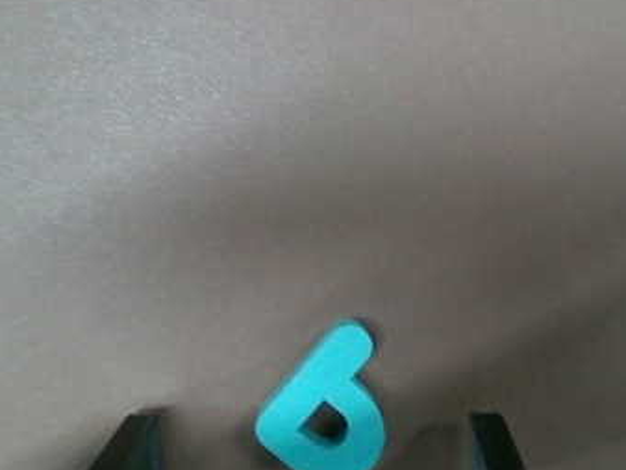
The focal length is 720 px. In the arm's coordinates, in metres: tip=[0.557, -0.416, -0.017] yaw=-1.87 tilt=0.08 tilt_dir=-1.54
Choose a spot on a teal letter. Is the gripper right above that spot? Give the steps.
Teal letter: pixel (323, 408)
Where the gripper would land: (314, 444)
Offset right in the image ~ 0.003 m
Offset up in the image ~ 0.011 m
Image right, in the arm's axes = (cos(yaw), sin(yaw)) = (cos(-1.87), sin(-1.87)) = (-0.295, -0.956)
Image up, in the arm's axes = (-sin(yaw), cos(yaw)) = (0.956, -0.295)
Move = offset right * image right + offset up * image up = 0.003 * (-0.295, -0.956) + 0.011 * (0.956, -0.295) = (0.010, -0.006) m
Target = tip + move = (0.557, -0.416) + (0.010, -0.006) = (0.567, -0.422) m
Length of the move = sqrt(0.010**2 + (-0.006)**2) = 0.012 m
Lined up (within 0.02 m)? 0.012 < 0.02, so yes
